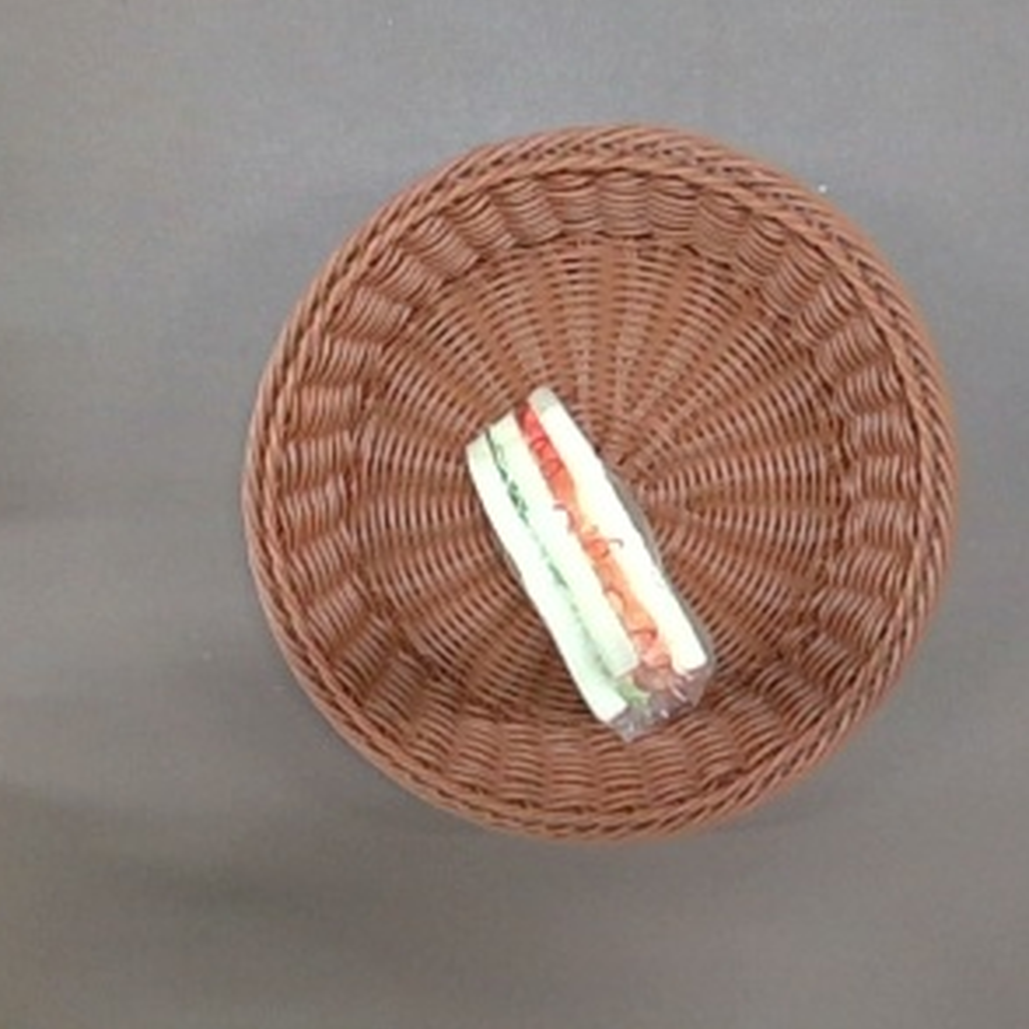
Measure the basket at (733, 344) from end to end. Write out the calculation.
Physical size ≈ 29.2 cm
Endpoints: (600, 127), (600, 838)
Size in the image = 838 - 127 = 711 px
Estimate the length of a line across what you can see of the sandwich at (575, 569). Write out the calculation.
Physical size ≈ 5.0 cm
Endpoints: (529, 597), (641, 532)
Size in the image = √((641 - 529)² + (597 - 532)²) = 129 px
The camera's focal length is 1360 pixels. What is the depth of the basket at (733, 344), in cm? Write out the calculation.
Depth = focal length · physical size / size in the image = 1360 · 29.2 / 711 = 55.9 cm
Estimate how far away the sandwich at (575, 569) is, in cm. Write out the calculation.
Depth = focal length · physical size / size in the image = 1360 · 5.0 / 129 = 52.7 cm
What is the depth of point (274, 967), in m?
0.678
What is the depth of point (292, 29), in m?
0.567
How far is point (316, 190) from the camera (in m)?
0.583
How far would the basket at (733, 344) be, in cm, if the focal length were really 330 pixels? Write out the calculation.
Depth = focal length · physical size / size in the image = 330 · 29.2 / 711 = 13.6 cm
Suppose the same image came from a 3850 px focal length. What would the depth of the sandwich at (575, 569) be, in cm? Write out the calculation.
Depth = focal length · physical size / size in the image = 3850 · 5.0 / 129 = 149.2 cm
